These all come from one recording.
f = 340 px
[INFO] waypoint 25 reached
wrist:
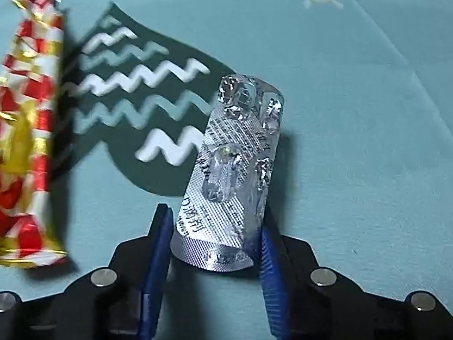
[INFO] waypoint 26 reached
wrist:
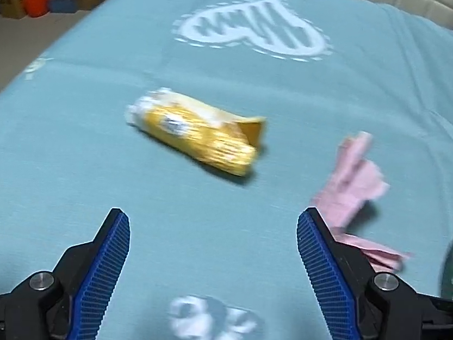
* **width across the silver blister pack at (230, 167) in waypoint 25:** 2.8 centimetres
